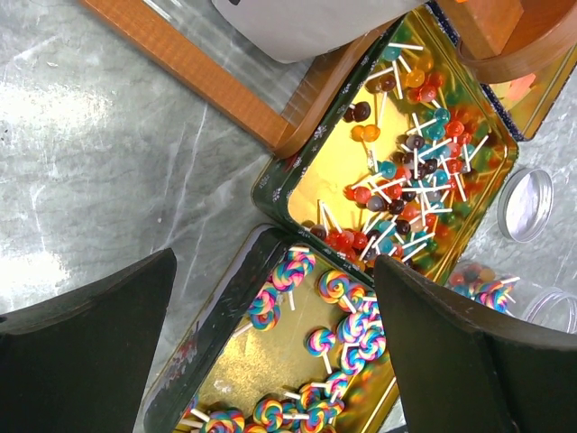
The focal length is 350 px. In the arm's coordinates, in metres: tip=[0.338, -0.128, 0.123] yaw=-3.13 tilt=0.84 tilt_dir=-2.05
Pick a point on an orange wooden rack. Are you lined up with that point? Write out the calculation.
Orange wooden rack: at (198, 72)
Going straight down, the gripper lands at: (205, 220)
Error right in the picture ≈ -0.010 m
Error up in the picture ≈ 0.092 m
Picture right, in the arm's axes = (cos(yaw), sin(yaw)) = (cos(-3.13), sin(-3.13)) = (-1.000, -0.012)
Picture up, in the arm's axes = (-sin(yaw), cos(yaw)) = (0.012, -1.000)
Move = error right · picture right + error up · picture up = -0.010 · (-1.000, -0.012) + 0.092 · (0.012, -1.000) = (0.011, -0.092) m
Target = tip + move = (0.338, -0.128) + (0.011, -0.092) = (0.349, -0.220) m
Length of the move = √(0.011² + (-0.092)²) = 0.093 m
Lined up (within 0.02 m)? 0.093 ≥ 0.02, so no
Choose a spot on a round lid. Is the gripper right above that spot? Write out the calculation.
Round lid: at (526, 204)
Going straight down, the gripper lands at: (205, 220)
Error right in the picture ≈ 0.374 m
Error up in the picture ≈ -0.003 m
Picture right, in the arm's axes = (cos(yaw), sin(yaw)) = (cos(-3.13), sin(-3.13)) = (-1.000, -0.012)
Picture up, in the arm's axes = (-sin(yaw), cos(yaw)) = (0.012, -1.000)
Move = error right · picture right + error up · picture up = 0.374 · (-1.000, -0.012) + (-0.003) · (0.012, -1.000) = (-0.374, -0.001) m
Target = tip + move = (0.338, -0.128) + (-0.374, -0.001) = (-0.036, -0.129) m
Length of the move = √((-0.374)² + (-0.001)²) = 0.374 m
Lined up (within 0.02 m)? 0.374 ≥ 0.02, so no
